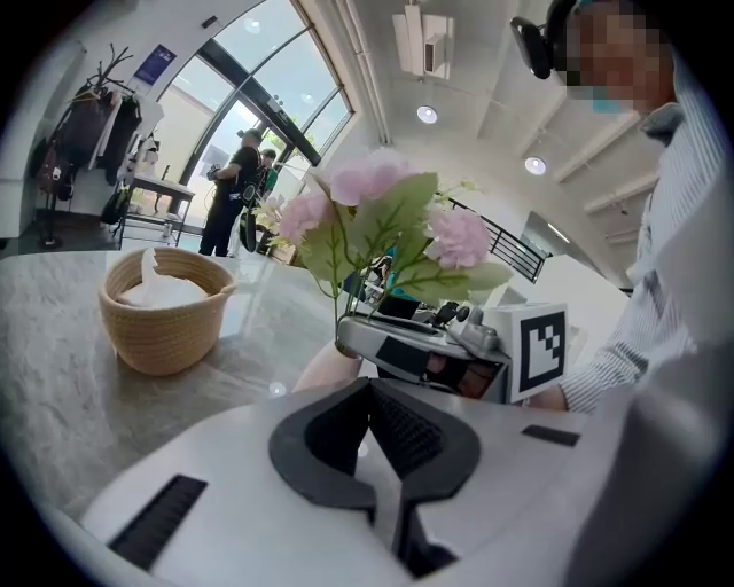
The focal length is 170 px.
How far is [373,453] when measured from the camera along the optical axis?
196mm

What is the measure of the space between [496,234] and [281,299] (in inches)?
227.48

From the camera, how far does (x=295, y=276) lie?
2.599ft

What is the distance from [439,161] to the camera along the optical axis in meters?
4.48

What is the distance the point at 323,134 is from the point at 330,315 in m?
5.34

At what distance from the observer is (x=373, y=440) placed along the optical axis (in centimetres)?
21.8

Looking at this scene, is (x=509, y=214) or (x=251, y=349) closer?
(x=251, y=349)

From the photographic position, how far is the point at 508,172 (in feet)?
12.76

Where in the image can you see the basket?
(166, 314)

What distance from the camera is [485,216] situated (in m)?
4.30

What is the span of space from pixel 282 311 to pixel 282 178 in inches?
176.96

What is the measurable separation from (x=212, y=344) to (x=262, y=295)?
0.27 meters

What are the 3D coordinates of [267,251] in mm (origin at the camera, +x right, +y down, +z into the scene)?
(-2443, -1008, 3890)

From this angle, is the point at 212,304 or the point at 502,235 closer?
the point at 212,304

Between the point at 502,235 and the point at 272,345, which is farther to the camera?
the point at 502,235

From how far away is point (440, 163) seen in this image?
14.695 feet

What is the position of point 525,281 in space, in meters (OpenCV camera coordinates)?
(4.611, -0.316, 3.981)

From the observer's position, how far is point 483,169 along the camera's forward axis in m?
4.12

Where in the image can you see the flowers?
(379, 218)
